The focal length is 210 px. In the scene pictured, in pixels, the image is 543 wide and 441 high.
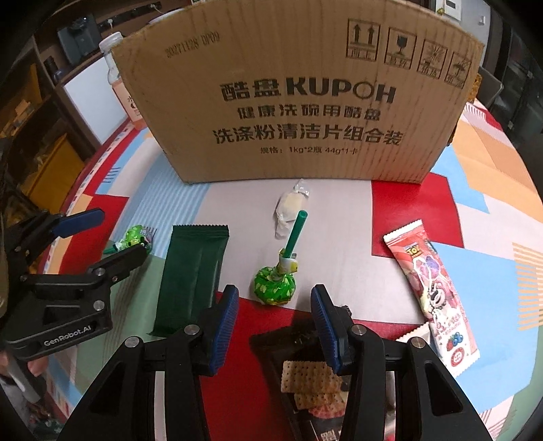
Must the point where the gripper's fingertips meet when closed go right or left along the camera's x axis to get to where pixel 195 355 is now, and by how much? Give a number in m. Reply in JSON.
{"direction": "left", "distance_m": 0.031}

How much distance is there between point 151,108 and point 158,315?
0.485ft

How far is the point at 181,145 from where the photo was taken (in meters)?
0.141

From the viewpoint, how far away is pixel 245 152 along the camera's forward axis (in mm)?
150

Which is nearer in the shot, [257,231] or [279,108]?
[279,108]

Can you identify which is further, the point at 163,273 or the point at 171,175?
the point at 171,175

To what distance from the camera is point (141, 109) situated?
105mm

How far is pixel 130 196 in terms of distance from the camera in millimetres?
200

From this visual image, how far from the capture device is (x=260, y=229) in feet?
0.526

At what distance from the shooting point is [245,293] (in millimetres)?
139

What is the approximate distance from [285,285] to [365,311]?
0.058 meters

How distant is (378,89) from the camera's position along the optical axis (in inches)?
3.48

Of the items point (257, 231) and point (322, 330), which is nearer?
point (322, 330)

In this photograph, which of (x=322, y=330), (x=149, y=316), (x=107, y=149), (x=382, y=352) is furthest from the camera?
(x=107, y=149)

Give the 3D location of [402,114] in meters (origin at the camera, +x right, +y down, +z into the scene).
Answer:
(0.082, -0.077, 0.100)

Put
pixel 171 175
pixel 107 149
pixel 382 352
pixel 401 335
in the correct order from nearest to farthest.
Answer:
pixel 382 352
pixel 401 335
pixel 171 175
pixel 107 149

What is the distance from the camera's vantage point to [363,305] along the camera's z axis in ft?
0.411

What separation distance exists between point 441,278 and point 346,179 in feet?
0.376

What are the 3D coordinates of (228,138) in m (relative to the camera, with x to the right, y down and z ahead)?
(-0.033, -0.068, 0.137)

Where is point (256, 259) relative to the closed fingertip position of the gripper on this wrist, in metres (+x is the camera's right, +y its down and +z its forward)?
(-0.014, -0.018, 0.020)

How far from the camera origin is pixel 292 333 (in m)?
0.117

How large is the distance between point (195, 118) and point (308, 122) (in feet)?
0.247

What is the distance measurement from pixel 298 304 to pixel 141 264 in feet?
0.401

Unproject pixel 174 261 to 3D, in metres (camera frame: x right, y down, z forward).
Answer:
(-0.077, 0.021, 0.146)

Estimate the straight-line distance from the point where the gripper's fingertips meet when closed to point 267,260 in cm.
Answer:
2.6

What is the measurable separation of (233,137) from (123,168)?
21.2 cm

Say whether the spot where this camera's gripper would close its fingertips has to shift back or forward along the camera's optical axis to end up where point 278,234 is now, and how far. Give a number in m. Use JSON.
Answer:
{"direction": "forward", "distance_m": 0.027}
